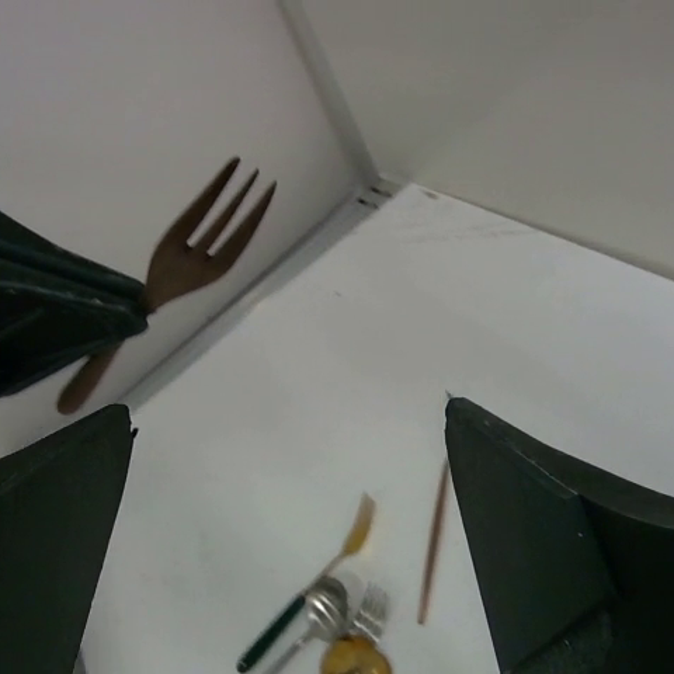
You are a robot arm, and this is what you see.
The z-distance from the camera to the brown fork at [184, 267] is 0.19 meters.
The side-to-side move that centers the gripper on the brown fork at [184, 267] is 0.04 meters to the left.
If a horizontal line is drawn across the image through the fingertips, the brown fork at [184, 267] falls above it.
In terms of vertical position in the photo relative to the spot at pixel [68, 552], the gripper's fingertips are further up.
